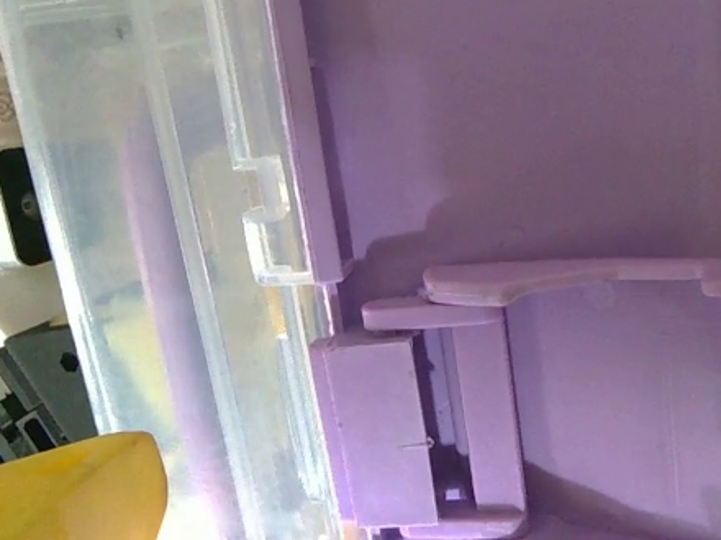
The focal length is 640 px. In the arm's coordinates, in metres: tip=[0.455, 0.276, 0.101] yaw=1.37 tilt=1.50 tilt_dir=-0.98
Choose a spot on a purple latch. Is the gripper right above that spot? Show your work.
Purple latch: pixel (574, 396)
Spot straight below the gripper: (455, 458)
Offset right in the image: about -0.006 m, ignoring height (the point only appears right of the landing spot because of the viewpoint)
Offset up in the image: about 0.012 m
Image right, in the arm's axes = (cos(yaw), sin(yaw)) = (cos(1.37), sin(1.37)) = (0.199, 0.980)
Image up, in the arm's axes = (-sin(yaw), cos(yaw)) = (-0.980, 0.199)
Move = offset right * image right + offset up * image up = -0.006 * (0.199, 0.980) + 0.012 * (-0.980, 0.199) = (-0.013, -0.003) m
Goal = tip + move = (0.455, 0.276) + (-0.013, -0.003) = (0.442, 0.273) m
Distance to move = sqrt((-0.013)^2 + (-0.003)^2) = 0.013 m
Lined up (within 0.02 m)? 0.013 < 0.02, so yes
